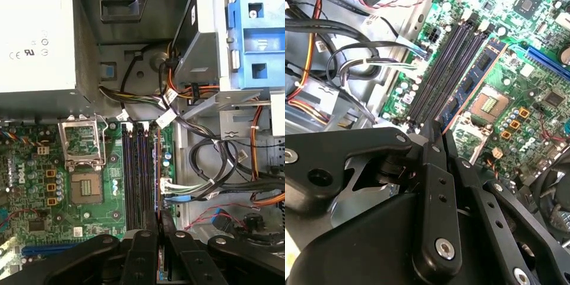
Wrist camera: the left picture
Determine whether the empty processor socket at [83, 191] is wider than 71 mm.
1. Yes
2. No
2
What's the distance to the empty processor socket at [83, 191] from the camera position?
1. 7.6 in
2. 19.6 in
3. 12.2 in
3
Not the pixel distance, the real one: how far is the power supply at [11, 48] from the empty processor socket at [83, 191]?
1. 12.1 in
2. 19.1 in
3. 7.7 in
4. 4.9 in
3
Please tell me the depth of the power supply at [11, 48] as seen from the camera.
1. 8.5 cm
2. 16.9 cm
2
